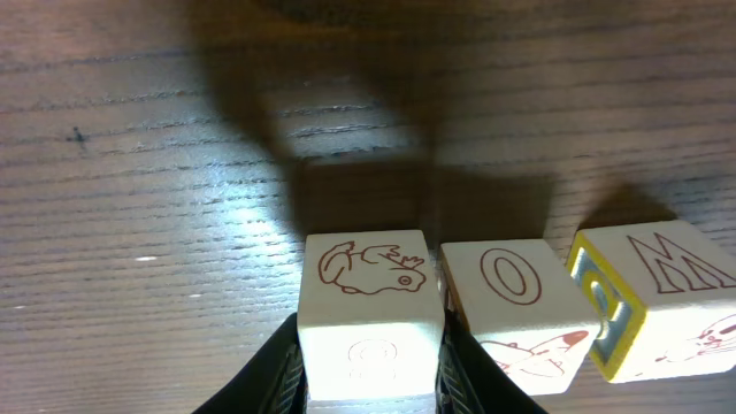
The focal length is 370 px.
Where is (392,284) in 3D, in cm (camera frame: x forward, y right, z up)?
(8.3, 0.6, -1.8)

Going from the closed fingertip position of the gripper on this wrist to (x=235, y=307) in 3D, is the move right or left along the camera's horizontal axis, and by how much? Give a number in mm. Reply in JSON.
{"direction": "left", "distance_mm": 40}

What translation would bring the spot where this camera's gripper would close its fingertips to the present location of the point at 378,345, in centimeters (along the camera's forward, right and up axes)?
(-1.4, 0.3, 0.5)

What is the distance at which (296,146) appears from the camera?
8.8 cm

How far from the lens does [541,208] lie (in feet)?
0.336

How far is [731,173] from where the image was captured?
10.1 cm

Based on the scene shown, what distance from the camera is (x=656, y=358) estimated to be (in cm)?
9.1

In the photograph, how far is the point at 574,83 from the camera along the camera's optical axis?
0.084m

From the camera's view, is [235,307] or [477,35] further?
[235,307]

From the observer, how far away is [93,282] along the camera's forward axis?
106 mm

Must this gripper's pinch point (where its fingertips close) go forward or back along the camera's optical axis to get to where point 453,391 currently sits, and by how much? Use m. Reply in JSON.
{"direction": "back", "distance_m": 0.020}

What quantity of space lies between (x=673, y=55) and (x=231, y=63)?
0.096 metres

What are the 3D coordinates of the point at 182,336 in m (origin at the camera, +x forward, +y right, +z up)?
(0.121, -0.060, -0.043)

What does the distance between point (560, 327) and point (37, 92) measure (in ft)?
0.404

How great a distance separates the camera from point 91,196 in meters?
0.091

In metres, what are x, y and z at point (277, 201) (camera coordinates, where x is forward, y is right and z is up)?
(0.096, -0.022, 0.001)

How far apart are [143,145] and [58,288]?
5.7 centimetres

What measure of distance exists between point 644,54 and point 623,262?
49mm

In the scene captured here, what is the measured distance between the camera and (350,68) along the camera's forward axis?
79mm

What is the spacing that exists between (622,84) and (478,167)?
37mm

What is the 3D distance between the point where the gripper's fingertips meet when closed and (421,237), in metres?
0.030

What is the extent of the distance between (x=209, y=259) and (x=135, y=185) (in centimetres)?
2.7

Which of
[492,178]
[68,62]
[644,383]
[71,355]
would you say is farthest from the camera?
[644,383]

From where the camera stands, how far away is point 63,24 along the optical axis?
71 mm

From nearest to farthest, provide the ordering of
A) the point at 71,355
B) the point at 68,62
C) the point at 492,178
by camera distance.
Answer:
1. the point at 68,62
2. the point at 492,178
3. the point at 71,355

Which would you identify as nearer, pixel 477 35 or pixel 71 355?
pixel 477 35
